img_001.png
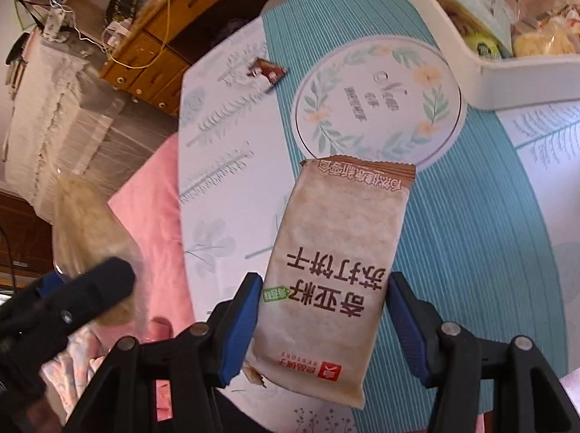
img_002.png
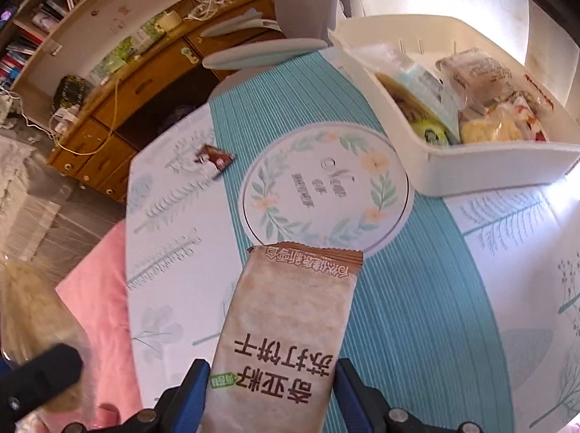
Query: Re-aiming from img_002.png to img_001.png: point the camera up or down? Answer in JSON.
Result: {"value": "down"}
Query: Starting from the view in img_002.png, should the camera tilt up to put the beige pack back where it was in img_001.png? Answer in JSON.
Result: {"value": "no"}
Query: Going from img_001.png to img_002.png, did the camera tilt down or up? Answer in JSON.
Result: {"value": "up"}
